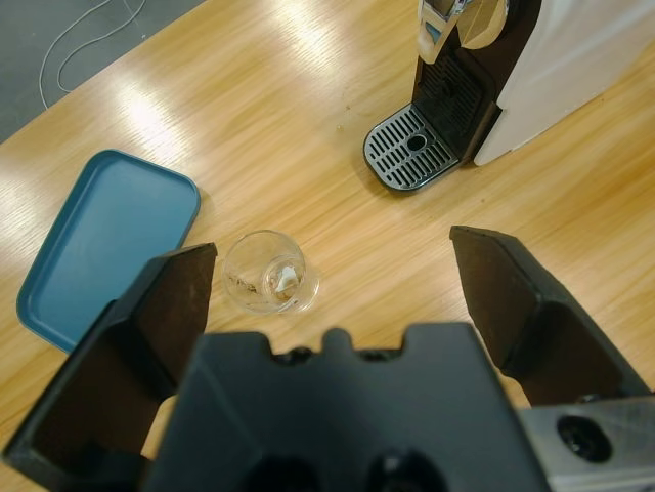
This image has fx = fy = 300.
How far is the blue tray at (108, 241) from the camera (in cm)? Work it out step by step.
Actual size ≈ 24.5 cm
Opposite edges: (55, 346), (155, 165)
Size in pixels = √((155 - 55)² + (346 - 165)²) = 207 px
Distance = focal length × actual size / size in pixels = 300 × 24.5 / 207 = 35.5 cm
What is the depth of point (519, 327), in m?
0.08
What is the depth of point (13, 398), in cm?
35.2
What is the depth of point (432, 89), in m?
0.28
